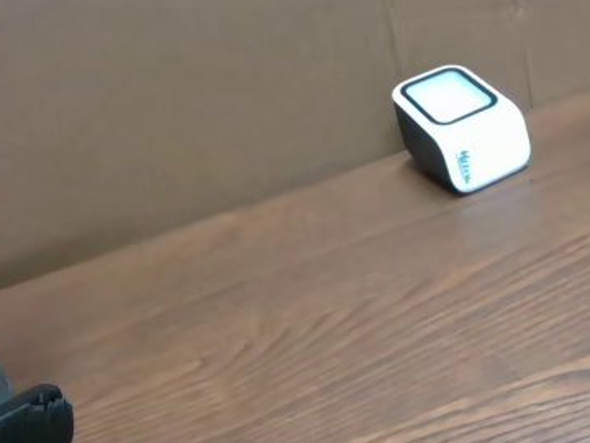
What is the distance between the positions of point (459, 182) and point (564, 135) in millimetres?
136

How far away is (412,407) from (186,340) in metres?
0.209

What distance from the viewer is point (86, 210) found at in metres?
0.641

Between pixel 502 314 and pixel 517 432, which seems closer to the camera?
pixel 517 432

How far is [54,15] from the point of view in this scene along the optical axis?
21.58 inches

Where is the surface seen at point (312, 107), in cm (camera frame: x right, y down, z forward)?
(2.1, -12.8, 60.4)

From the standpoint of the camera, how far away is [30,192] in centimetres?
62.8

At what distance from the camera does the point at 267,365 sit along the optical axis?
38.2cm

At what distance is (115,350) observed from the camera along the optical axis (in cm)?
46.7

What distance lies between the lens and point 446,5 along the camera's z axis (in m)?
0.563

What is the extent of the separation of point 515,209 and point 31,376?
43.8cm

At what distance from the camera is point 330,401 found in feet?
1.088

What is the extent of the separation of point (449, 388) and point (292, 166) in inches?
14.91

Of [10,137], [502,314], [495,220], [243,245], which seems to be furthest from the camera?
[10,137]

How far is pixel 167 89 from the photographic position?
0.586m

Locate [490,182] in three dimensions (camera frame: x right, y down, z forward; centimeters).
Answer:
(18.5, -3.6, 48.6)

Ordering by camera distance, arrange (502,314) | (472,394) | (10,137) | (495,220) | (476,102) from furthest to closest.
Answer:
(10,137) → (476,102) → (495,220) → (502,314) → (472,394)

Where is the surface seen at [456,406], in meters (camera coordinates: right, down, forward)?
(0.092, 0.105, 0.293)

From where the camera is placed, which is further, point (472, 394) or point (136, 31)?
point (136, 31)

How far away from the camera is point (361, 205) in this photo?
53.6 cm

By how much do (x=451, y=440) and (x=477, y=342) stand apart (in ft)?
0.240

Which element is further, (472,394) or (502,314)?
(502,314)

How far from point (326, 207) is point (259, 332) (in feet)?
0.602
